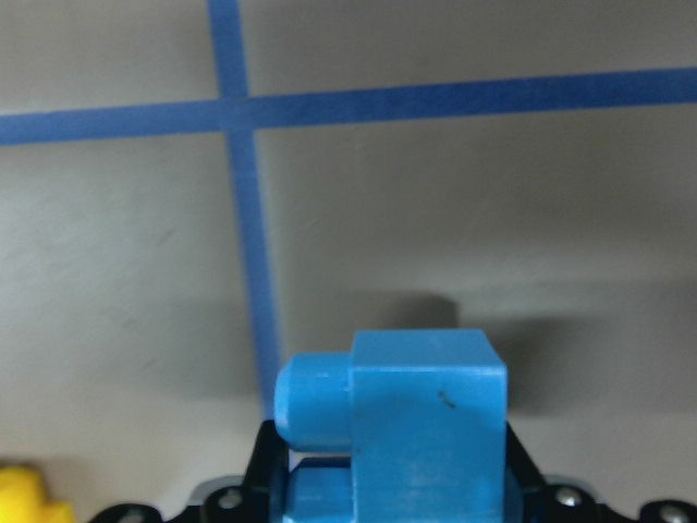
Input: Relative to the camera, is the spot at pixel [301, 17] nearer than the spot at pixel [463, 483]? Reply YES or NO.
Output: NO
